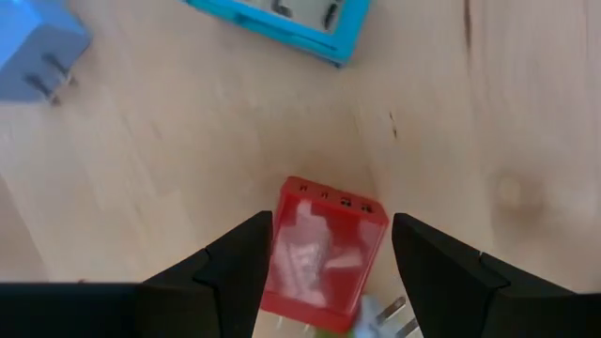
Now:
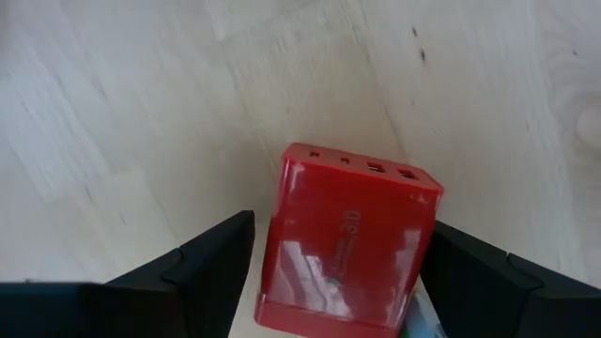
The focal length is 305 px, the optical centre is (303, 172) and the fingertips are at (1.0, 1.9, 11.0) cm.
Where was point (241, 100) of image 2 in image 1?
[263, 151]
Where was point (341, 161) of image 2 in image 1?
[322, 194]
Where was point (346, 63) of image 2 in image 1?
[341, 132]
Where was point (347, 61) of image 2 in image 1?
[342, 130]
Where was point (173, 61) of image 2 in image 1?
[216, 119]
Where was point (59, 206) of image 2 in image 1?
[113, 215]
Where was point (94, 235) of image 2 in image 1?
[136, 240]
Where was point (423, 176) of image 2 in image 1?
[379, 210]
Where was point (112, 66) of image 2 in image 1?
[169, 117]
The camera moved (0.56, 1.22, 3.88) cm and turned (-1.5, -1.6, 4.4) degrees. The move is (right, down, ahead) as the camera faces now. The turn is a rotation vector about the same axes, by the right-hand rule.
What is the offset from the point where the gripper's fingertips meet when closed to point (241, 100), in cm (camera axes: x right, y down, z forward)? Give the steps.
Same point in image 1: (263, 151)
Lens distortion: small
With the camera's turn undone = (263, 151) rotated by (1.5, 1.6, -4.4) degrees = (270, 146)
Disparity in y = 146 − 100 = 46 px
Pixels from centre = 146 − 172 = -26 px
Depth = (focal length × move down − pixels from centre × move ahead) ÷ disparity = (305 × 1.22 − (-26) × 3.88) ÷ 46 = (372.1 − (-100.88)) ÷ 46 = 472.98 ÷ 46 = 10.3 cm
Right of the camera = (x − centre x) × depth ÷ focal length = (241 − 303) × 10.3 ÷ 305 = -2.1 cm
Down from the camera = (y − centre y) × depth ÷ focal length = (100 − 172) × 10.3 ÷ 305 = -2.4 cm
Offset = (right, down, depth) − fingertips = (-2.1, -2.4, 10.3) − (1.0, 1.9, 11.0) = (-3.1, -4.3, -0.7) cm
Between the fingers? no
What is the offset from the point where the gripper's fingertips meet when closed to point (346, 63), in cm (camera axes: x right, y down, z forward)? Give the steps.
Same point in image 1: (341, 132)
Lens distortion: small
With the camera's turn undone = (341, 132) rotated by (1.5, 1.6, -4.4) degrees = (346, 121)
Disparity in y = 121 − 63 = 58 px
Pixels from centre = 121 − 172 = -51 px
Depth = (focal length × move down − pixels from centre × move ahead) ÷ disparity = (305 × 1.22 − (-51) × 3.88) ÷ 58 = (372.1 − (-197.88)) ÷ 58 = 569.98 ÷ 58 = 9.8 cm
Right of the camera = (x − centre x) × depth ÷ focal length = (346 − 303) × 9.8 ÷ 305 = 1.4 cm
Down from the camera = (y − centre y) × depth ÷ focal length = (63 − 172) × 9.8 ÷ 305 = -3.5 cm
Offset = (right, down, depth) − fingertips = (1.4, -3.5, 9.8) − (1.0, 1.9, 11.0) = (0.4, -5.4, -1.2) cm
Between the fingers? no
